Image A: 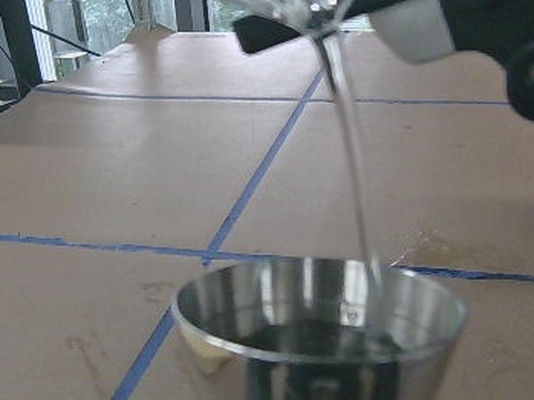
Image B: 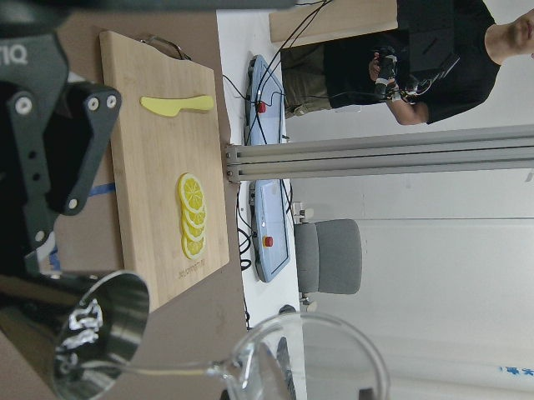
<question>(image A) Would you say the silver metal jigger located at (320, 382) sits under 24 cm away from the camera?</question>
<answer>Yep</answer>
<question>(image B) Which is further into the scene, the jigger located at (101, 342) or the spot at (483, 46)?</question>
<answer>The spot at (483, 46)</answer>
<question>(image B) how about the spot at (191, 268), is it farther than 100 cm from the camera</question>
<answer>Nope</answer>
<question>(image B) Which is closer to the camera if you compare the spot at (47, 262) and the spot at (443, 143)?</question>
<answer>The spot at (47, 262)</answer>
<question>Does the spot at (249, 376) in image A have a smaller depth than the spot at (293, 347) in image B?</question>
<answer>Yep</answer>
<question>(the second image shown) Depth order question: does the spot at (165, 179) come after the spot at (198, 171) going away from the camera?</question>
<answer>Nope</answer>
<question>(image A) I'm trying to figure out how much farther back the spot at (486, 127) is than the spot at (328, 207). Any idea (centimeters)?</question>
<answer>Approximately 16 cm</answer>
